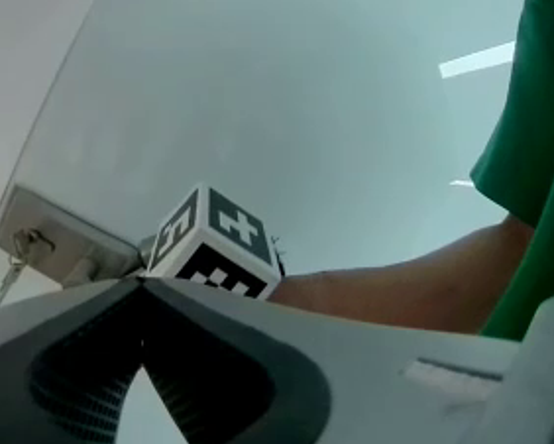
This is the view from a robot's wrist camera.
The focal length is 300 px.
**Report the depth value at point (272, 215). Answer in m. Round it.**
about 0.35 meters

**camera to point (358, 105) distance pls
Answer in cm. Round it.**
about 36 centimeters

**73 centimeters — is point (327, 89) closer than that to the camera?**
yes

